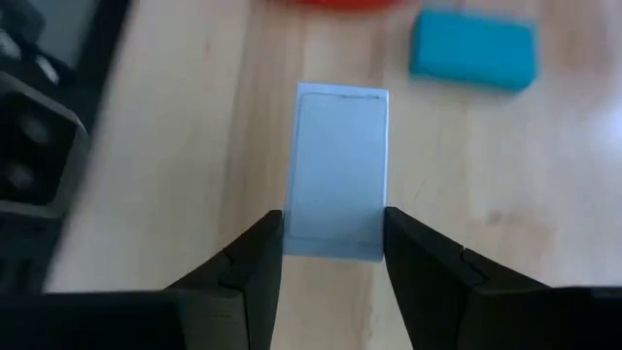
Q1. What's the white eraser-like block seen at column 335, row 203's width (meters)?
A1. Approx. 0.032 meters

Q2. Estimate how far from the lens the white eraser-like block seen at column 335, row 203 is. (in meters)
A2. Approx. 0.105 meters

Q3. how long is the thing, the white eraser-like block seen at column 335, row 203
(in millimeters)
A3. Approx. 59 millimeters

